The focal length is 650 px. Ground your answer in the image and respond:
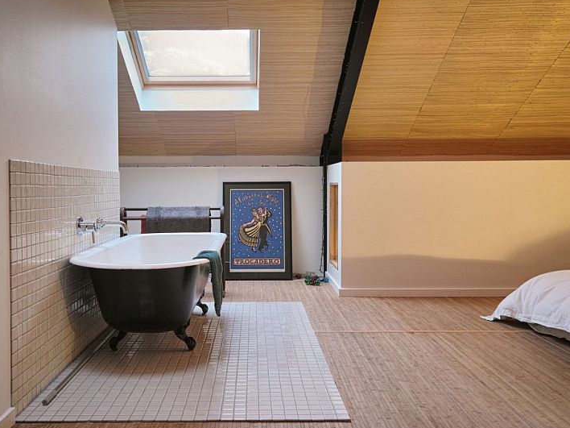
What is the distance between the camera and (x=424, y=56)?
5266mm

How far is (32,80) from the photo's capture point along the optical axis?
313 cm

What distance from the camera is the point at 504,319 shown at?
4.97m

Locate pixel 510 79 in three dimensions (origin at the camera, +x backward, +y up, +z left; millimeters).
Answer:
(-5661, 1154, -1931)

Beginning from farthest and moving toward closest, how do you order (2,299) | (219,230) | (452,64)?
(219,230)
(452,64)
(2,299)

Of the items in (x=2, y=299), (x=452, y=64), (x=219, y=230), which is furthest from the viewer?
(x=219, y=230)

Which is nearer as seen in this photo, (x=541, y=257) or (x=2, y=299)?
(x=2, y=299)

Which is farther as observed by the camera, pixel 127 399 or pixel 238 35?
pixel 238 35

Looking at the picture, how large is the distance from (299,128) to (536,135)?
2404 mm

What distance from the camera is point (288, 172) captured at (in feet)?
23.3

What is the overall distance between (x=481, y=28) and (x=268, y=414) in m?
3.47

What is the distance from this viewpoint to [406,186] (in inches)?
237

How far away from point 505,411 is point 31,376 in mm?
2224

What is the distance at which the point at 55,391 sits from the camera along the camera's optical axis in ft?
10.4

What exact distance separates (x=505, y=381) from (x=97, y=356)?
231 centimetres

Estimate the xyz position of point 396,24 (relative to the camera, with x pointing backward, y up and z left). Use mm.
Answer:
(-4920, 1417, -834)

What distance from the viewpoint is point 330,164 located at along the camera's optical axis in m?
6.88

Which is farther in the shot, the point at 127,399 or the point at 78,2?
the point at 78,2

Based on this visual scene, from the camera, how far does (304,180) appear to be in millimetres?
7123

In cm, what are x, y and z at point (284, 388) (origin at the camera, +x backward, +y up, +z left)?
(-328, -88, 0)

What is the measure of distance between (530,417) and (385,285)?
3.13m

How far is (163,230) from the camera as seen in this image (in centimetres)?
628

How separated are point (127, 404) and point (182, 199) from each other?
423 centimetres
